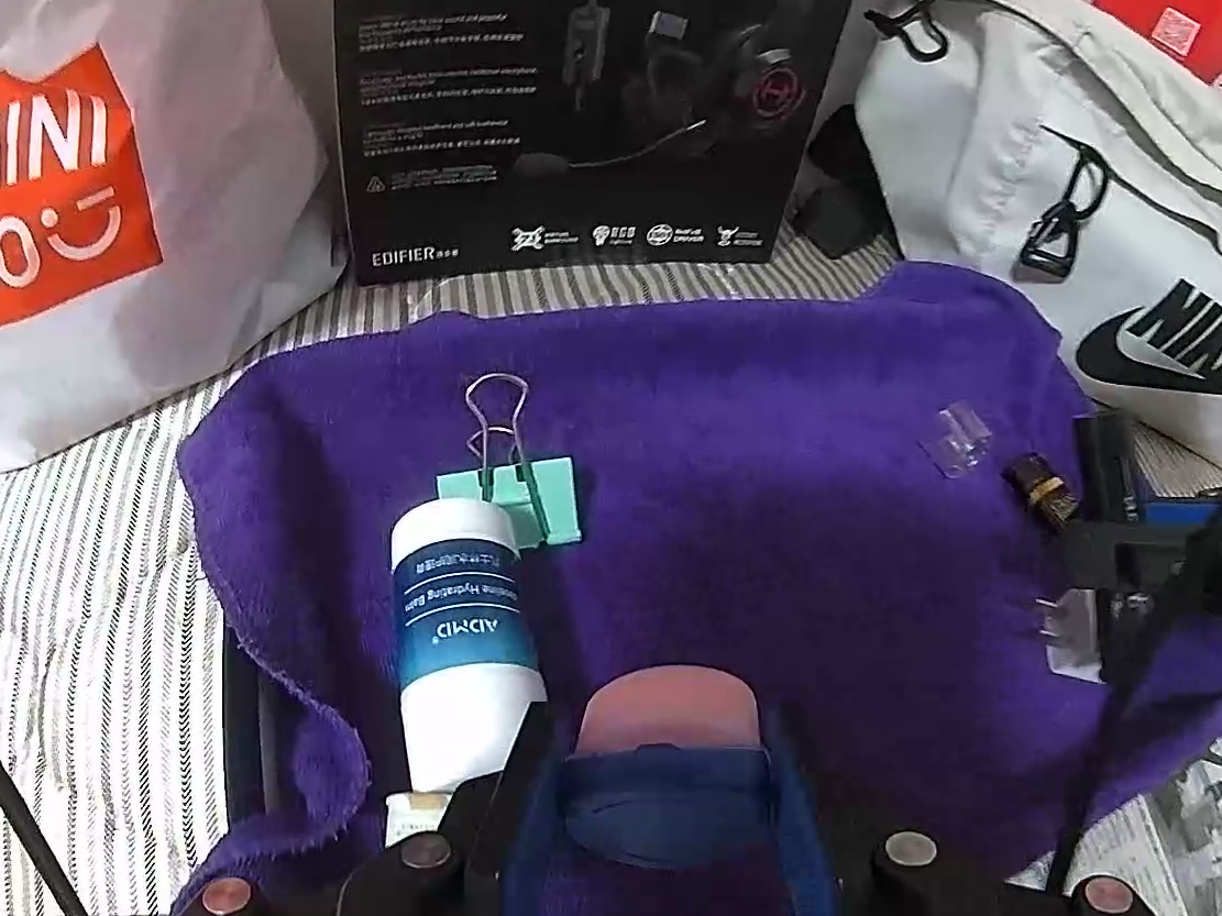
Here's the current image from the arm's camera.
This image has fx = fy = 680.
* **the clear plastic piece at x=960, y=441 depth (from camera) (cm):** 24.0
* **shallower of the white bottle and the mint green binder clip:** white bottle
